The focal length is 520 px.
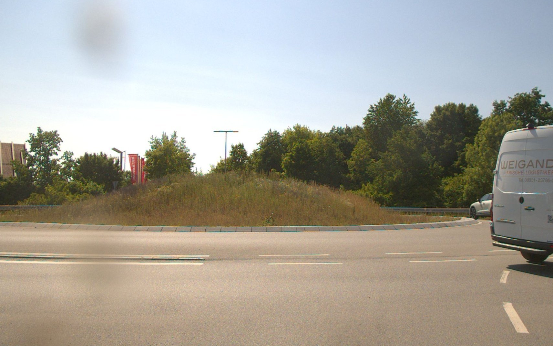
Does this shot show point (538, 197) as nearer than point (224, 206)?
Yes

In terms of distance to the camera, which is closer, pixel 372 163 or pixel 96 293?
pixel 96 293

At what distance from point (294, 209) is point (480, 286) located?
16.2 metres

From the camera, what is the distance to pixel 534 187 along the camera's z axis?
924 centimetres

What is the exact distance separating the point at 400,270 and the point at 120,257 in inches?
229

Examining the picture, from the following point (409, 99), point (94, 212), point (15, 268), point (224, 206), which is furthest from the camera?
point (409, 99)

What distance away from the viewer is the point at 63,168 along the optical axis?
60.6 m

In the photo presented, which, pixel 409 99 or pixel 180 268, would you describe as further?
pixel 409 99

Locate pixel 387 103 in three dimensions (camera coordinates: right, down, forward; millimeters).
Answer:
(15641, -9358, 73145)

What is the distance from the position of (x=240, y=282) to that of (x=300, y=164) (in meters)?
61.5

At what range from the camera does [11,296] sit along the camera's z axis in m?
7.10

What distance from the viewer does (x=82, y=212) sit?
27.3 meters

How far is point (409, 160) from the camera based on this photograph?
54.0 m

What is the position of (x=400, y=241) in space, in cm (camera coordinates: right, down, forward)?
(343, 181, 1438)

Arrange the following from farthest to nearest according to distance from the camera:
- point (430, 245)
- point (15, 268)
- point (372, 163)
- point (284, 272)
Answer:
point (372, 163)
point (430, 245)
point (15, 268)
point (284, 272)

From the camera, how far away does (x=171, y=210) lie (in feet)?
82.8

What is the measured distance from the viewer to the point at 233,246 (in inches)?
507

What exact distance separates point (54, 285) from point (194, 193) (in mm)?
19832

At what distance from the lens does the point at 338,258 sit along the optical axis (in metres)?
10.9

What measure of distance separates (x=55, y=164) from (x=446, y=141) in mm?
46726

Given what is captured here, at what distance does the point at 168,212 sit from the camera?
2532 centimetres

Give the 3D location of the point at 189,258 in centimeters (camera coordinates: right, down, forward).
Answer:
(-176, 165, 1062)

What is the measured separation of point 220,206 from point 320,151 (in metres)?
47.6
